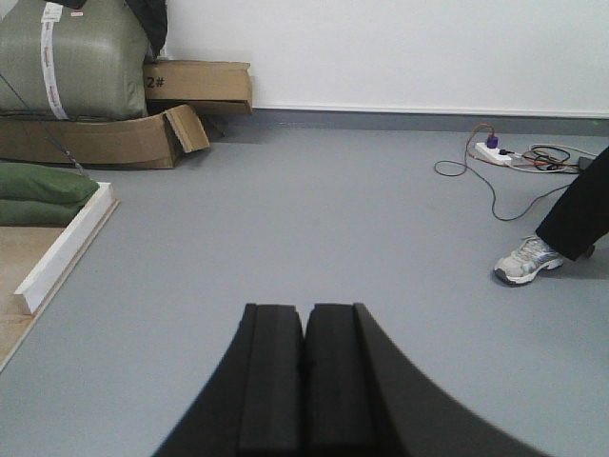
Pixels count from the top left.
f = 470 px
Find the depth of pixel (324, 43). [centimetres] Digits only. 240.8
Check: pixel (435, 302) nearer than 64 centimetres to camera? No
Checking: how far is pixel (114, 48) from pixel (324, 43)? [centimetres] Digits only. 100.6
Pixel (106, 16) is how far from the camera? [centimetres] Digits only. 201.6
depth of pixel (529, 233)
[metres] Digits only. 1.814
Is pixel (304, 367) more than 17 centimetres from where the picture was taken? No
